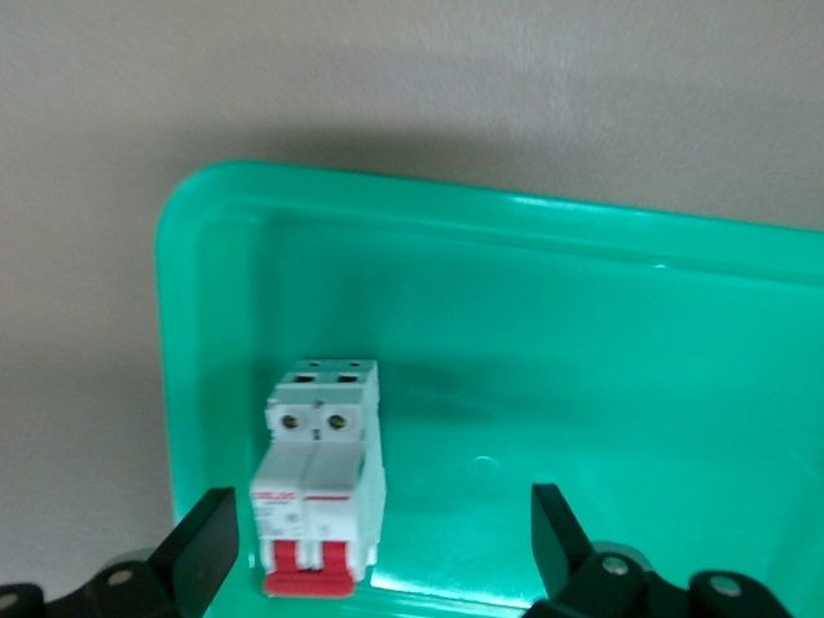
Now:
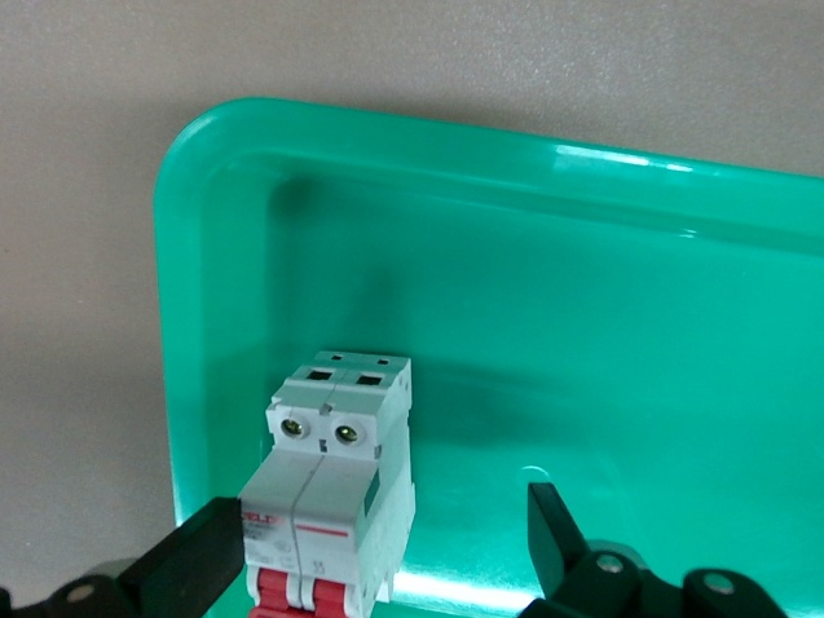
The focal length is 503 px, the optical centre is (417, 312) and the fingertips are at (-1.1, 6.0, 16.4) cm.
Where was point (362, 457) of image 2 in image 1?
[351, 440]
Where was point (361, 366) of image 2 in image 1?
[337, 369]
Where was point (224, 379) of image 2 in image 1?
[215, 388]
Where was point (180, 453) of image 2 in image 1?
[178, 453]
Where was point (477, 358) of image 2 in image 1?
[435, 359]
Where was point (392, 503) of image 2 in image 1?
[372, 479]
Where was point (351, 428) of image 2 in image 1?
[340, 416]
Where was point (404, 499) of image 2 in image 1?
[378, 477]
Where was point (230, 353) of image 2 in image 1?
[221, 365]
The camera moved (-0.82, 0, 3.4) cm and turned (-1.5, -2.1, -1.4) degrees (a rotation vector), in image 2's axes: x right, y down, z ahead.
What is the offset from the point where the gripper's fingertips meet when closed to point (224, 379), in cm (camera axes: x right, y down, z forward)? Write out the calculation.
Same point in image 1: (215, 388)
Lens distortion: small
Corrected for the turn = (215, 388) rotated by (1.5, 2.1, 1.4) degrees = (235, 369)
Parallax in x = 235 − 224 = 11 px
Pixels from centre = 235 − 417 = -182 px
Depth = (focal length × move right − pixels from centre × move ahead) / parallax = (503 × (-0.82) − (-182) × 3.4) / 11 = (-412.46 − (-618.8)) / 11 = 206.34 / 11 = 18.8 cm
Right of the camera = (x − centre x) × depth / focal length = (224 − 417) × 18.8 / 503 = -7.2 cm
Down from the camera = (y − centre y) × depth / focal length = (379 − 312) × 18.8 / 503 = 2.5 cm
Offset = (right, down, depth) − fingertips = (-7.2, 2.5, 18.8) − (-1.1, 6.0, 16.4) = (-6.1, -3.5, 2.4) cm
Would the fingertips close on that exact spot? no
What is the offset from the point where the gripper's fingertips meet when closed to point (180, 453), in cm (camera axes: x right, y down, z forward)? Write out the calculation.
Same point in image 1: (178, 453)
Lens distortion: small
Corrected for the turn = (178, 453) rotated by (1.5, 2.1, 1.4) degrees = (199, 431)
Parallax in y = 431 − 453 = -22 px
Pixels from centre = 431 − 312 = 119 px
Depth = (focal length × move down − pixels from centre × move ahead) / parallax = (503 × 0 − 119 × 3.4) / (-22) = (0 − 404.6) / (-22) = -404.6 / (-22) = 18.4 cm
Right of the camera = (x − centre x) × depth / focal length = (180 − 417) × 18.4 / 503 = -8.7 cm
Down from the camera = (y − centre y) × depth / focal length = (453 − 312) × 18.4 / 503 = 5.2 cm
Offset = (right, down, depth) − fingertips = (-8.7, 5.2, 18.4) − (-1.1, 6.0, 16.4) = (-7.6, -0.8, 2.0) cm
Would the fingertips close on that exact spot? no
